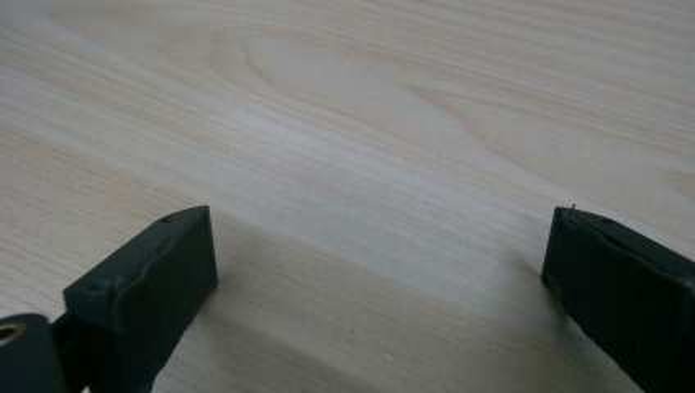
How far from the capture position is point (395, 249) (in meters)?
0.104

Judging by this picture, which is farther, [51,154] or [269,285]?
[51,154]

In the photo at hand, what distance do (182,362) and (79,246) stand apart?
0.160 ft

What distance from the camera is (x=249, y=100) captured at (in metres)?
0.130

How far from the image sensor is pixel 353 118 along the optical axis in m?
0.126

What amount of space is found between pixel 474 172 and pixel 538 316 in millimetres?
46

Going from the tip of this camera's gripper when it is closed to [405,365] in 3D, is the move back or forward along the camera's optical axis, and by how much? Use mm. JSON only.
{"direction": "back", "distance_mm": 23}

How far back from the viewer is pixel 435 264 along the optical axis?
102mm

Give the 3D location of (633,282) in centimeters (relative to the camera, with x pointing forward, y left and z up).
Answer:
(6.3, -5.1, -1.5)

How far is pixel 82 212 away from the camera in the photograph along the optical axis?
0.110m

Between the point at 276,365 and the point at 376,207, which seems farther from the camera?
the point at 376,207

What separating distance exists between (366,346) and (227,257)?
0.046 meters

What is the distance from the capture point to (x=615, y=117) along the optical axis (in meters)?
0.126

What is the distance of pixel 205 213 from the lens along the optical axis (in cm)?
7.9

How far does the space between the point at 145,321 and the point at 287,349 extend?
0.043 m

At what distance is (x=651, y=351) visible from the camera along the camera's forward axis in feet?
0.199

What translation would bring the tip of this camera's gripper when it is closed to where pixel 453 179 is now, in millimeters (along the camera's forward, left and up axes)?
(2, -25, 12)

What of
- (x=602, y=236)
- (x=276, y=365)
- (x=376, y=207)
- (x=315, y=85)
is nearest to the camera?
(x=602, y=236)

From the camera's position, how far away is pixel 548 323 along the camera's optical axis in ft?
0.308

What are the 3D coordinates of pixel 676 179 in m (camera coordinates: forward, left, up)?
(0.114, -0.106, 0.005)

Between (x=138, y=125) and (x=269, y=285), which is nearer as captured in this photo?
(x=269, y=285)

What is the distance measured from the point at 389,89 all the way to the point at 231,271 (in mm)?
84

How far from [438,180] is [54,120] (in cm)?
13.7

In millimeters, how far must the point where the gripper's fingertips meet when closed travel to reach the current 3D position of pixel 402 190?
12

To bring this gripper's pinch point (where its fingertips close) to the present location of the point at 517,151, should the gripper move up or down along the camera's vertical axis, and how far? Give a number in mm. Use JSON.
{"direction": "up", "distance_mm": 22}

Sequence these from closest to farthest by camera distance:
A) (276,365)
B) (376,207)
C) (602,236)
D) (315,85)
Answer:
(602,236), (276,365), (376,207), (315,85)

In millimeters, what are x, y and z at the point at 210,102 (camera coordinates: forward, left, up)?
(130, 50, 34)
